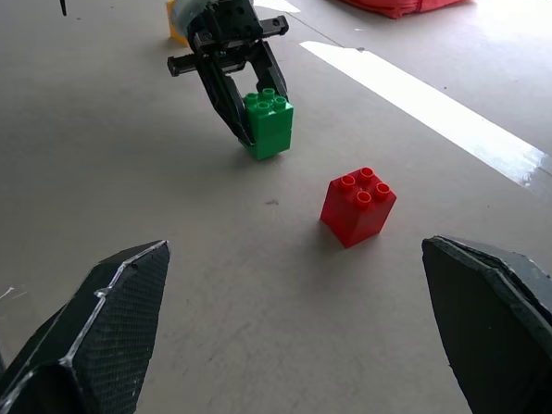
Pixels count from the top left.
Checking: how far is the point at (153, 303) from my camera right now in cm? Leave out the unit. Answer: 8.7
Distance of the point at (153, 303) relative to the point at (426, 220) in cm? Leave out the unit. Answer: 21.9
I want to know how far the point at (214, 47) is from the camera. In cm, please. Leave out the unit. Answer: 26.8
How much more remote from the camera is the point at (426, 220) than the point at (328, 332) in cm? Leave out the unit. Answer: 5.6
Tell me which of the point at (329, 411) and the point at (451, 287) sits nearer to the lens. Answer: point at (451, 287)
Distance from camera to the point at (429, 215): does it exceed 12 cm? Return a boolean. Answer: True
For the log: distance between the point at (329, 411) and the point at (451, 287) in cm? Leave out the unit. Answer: 12.5
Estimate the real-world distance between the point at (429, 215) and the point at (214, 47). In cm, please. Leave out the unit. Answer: 19.9
